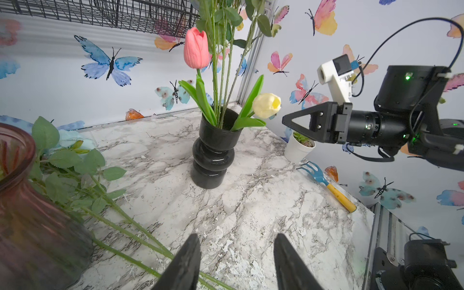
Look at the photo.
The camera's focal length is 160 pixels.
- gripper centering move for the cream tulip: 43 millimetres to the right, then 37 millimetres up
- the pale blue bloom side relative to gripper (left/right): left
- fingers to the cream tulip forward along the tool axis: 156 millimetres
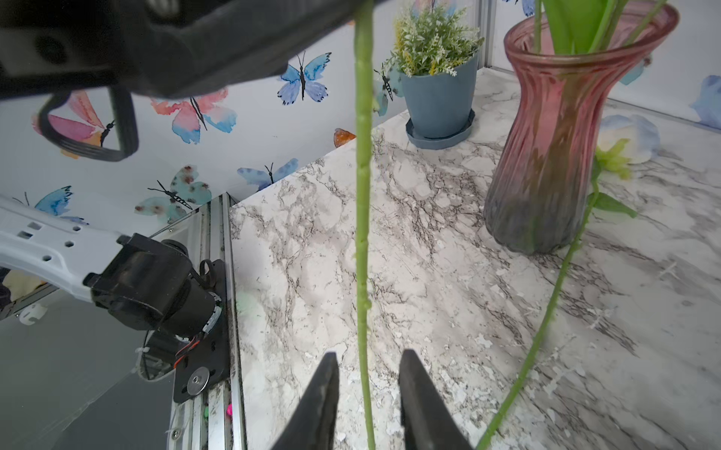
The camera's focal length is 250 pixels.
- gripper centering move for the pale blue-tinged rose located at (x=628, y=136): 333 millimetres to the right, then 38 millimetres up
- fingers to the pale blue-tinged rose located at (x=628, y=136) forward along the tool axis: 270 millimetres
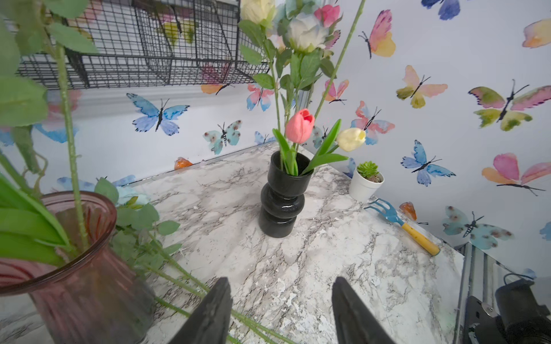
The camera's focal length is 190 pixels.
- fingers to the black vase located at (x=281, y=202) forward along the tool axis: 281 millimetres
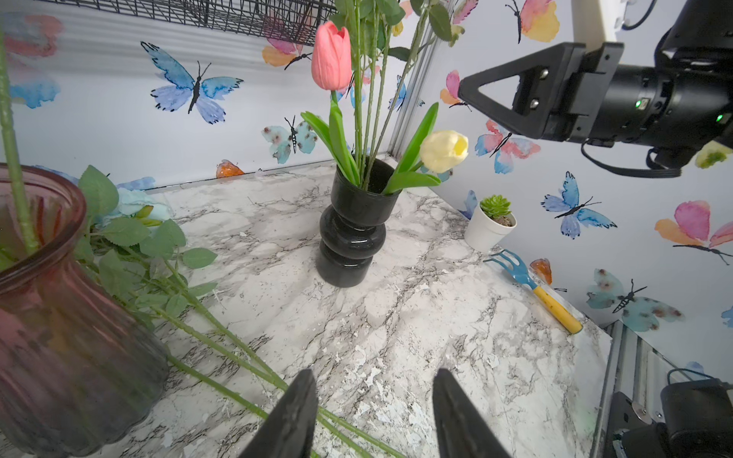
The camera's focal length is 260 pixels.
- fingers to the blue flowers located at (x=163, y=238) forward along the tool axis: 260 millimetres
